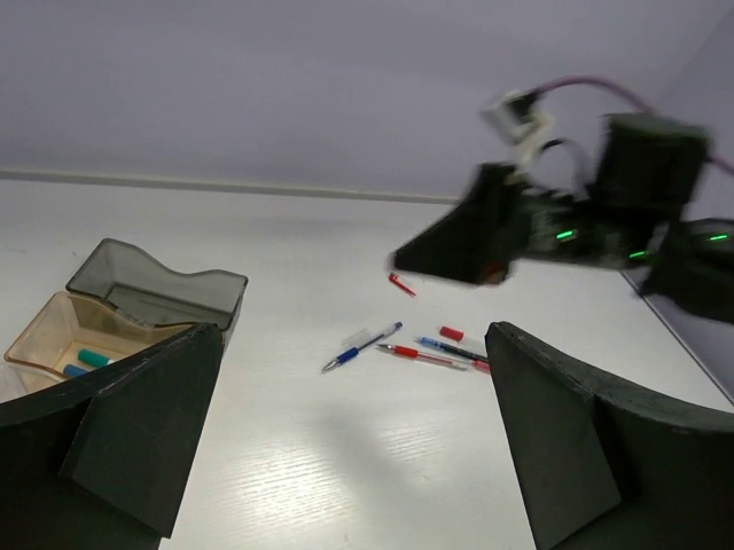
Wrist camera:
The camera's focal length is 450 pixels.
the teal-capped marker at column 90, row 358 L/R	left
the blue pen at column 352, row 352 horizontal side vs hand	left
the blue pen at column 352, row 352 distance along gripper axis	0.19 m
